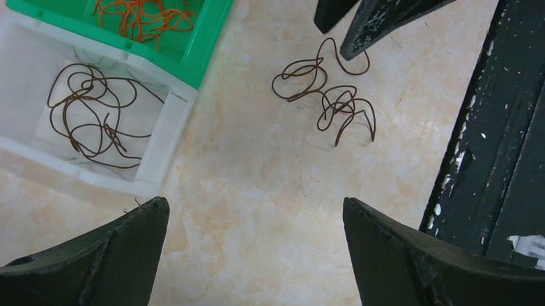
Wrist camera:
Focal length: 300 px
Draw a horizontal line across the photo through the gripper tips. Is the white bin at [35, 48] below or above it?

above

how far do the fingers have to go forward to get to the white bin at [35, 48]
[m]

0.205 metres

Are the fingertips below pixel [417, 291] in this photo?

no

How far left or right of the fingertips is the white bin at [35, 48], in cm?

left 22.3 centimetres

